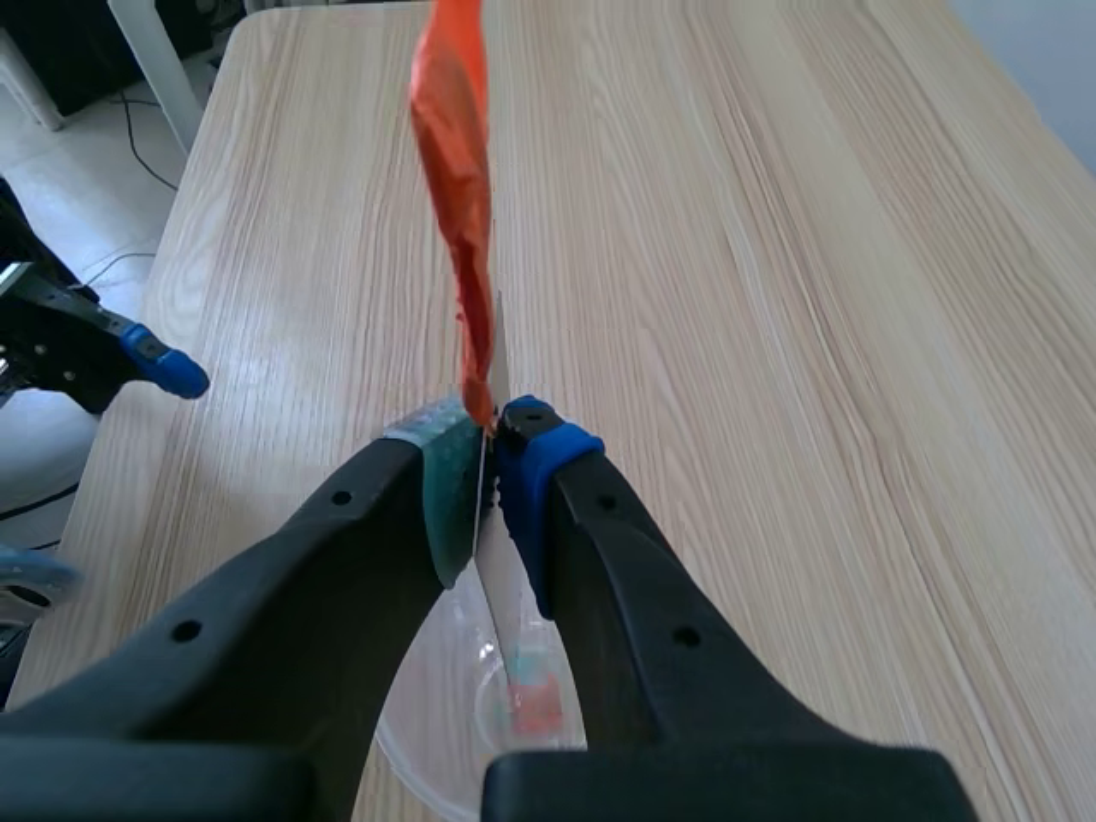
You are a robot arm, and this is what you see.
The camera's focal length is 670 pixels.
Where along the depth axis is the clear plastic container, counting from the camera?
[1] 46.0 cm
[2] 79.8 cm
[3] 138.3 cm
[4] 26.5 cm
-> [4]
